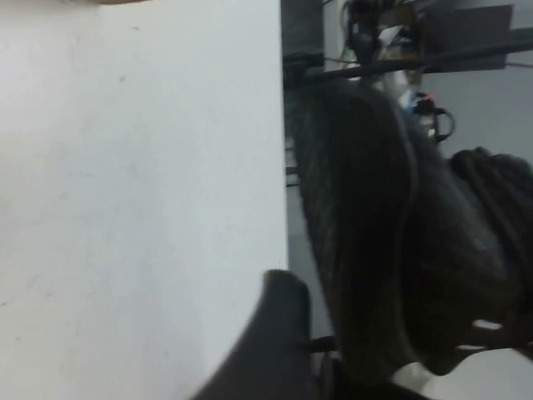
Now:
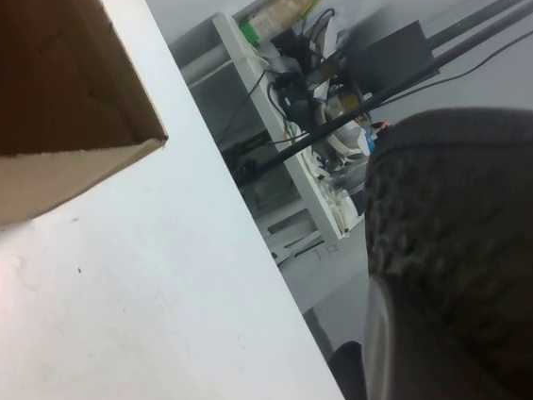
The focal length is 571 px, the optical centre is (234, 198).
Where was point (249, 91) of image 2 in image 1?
[325, 0]
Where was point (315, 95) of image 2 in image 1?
[381, 36]
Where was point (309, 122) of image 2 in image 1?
[366, 58]
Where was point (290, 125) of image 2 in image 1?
[348, 51]
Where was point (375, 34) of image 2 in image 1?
[467, 0]
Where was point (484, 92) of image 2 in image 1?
out of view
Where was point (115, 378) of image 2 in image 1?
[121, 192]
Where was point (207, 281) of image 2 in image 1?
[226, 152]
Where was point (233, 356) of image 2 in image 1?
[223, 228]
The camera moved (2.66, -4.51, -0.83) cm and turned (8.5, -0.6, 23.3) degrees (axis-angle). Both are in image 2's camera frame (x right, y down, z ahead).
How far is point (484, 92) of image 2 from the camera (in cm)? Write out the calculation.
Match in image 1: out of view, so can't triangulate
Estimated depth ≈ 193.9 cm
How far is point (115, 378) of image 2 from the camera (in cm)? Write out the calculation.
Match in image 1: (121, 192)
Lens distortion: small
Corrected for the turn = (121, 192) rotated by (-8.5, 0.6, -23.3) degrees = (149, 320)
Parallax in y = 320 − 378 = -58 px
Pixels from centre = 320 − 198 = 122 px
Depth = (focal length × move down − pixels from centre × move ahead) / parallax = (571 × (-4.51) − 122 × (-0.83)) / (-58) = (-2575.21 − (-101.26)) / (-58) = -2473.95 / (-58) = 42.7 cm
